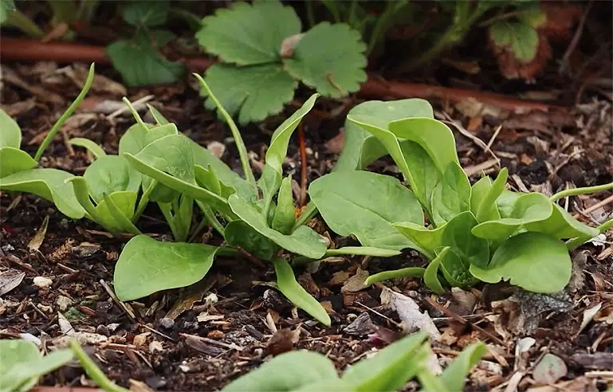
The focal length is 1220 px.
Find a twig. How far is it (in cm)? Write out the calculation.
Location: (302, 166)
Opposite edges: (301, 123), (302, 205)
Size in the image = √((302 − 301)² + (205 − 123)²) = 82 px
Real size ≈ 5.0 cm
Depth = focal length × real size ÷ size in the image = 1220 × 5.0 ÷ 82 = 74.4 cm
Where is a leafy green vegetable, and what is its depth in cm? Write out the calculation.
Location: (366, 207)
Opposite edges: (309, 186), (422, 225)
Size in the image = √((422 − 309)² + (225 − 186)²) = 120 px
Real size ≈ 6.3 cm
Depth = focal length × real size ÷ size in the image = 1220 × 6.3 ÷ 120 = 64.0 cm
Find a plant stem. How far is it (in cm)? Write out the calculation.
Location: (233, 131)
Opposite edges: (197, 73), (256, 186)
Size in the image = √((256 − 197)² + (186 − 73)²) = 127 px
Real size ≈ 7.2 cm
Depth = focal length × real size ÷ size in the image = 1220 × 7.2 ÷ 127 = 69.2 cm
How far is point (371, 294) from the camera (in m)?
0.65
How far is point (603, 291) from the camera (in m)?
0.63
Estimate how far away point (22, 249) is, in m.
0.69
